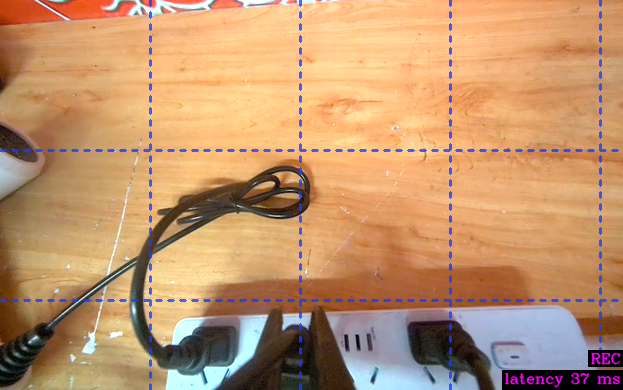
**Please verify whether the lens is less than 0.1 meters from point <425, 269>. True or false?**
False

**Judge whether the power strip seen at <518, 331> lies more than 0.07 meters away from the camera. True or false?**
True

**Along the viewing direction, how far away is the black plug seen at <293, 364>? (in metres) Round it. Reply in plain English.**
The black plug seen at <293, 364> sits 0.08 meters from the camera.

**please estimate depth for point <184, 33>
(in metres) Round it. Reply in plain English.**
The distance from the camera to point <184, 33> comes out to 0.30 meters.

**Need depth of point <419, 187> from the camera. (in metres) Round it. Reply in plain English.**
Point <419, 187> appears at a camera distance of 0.20 meters.

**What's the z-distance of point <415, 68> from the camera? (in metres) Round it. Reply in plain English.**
The z-distance from the camera to point <415, 68> is 0.24 meters.

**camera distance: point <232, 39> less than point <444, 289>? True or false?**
False

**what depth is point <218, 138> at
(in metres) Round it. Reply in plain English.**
The image puts point <218, 138> at a depth of 0.23 meters.

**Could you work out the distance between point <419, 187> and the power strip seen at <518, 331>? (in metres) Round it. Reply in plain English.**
Point <419, 187> and the power strip seen at <518, 331> are 0.10 meters apart.

